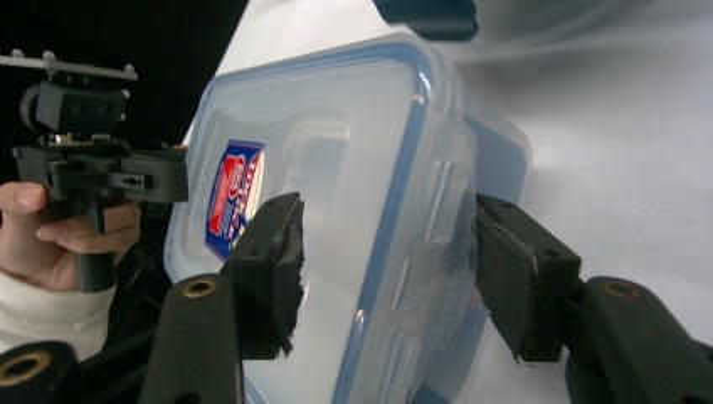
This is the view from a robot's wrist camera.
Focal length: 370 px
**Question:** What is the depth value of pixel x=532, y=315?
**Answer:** Approximately 6.9 cm.

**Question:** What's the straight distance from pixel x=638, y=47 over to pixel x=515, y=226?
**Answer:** Approximately 10.9 cm.

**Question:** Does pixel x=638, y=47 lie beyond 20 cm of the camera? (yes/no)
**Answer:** No.

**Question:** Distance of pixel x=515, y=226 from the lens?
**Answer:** Approximately 8.0 cm.

